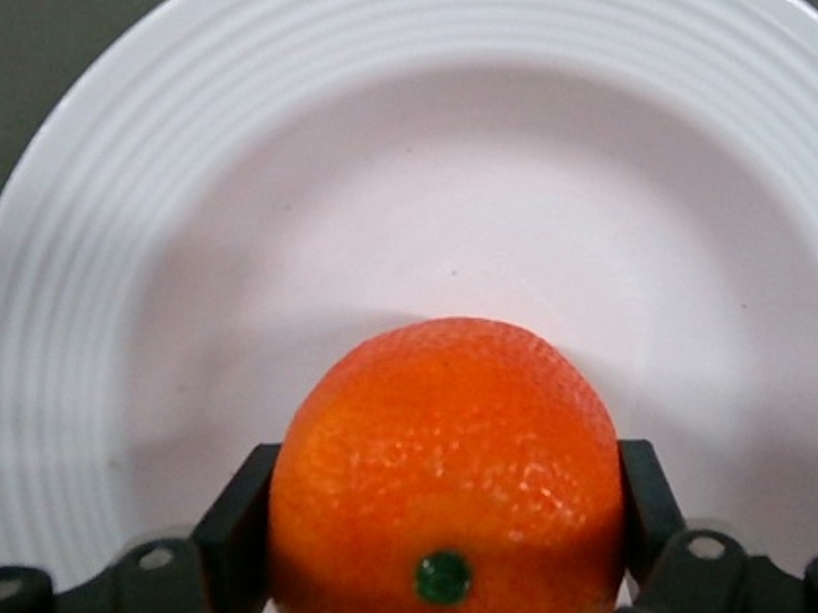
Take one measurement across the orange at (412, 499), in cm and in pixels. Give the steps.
Real span ~ 5.8 cm
Edge pixels: (272, 499), (621, 499)
Span in pixels = 621 - 272 = 349 px
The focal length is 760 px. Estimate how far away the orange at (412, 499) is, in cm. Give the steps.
Distance from the camera = focal length * real span / span in pixels = 760 * 5.8 / 349 = 12.6 cm
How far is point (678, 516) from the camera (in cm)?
12.5
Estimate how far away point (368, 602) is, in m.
0.115
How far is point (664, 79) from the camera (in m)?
0.157
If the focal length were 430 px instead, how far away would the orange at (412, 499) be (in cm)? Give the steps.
Distance from the camera = focal length * real span / span in pixels = 430 * 5.8 / 349 = 7.1 cm
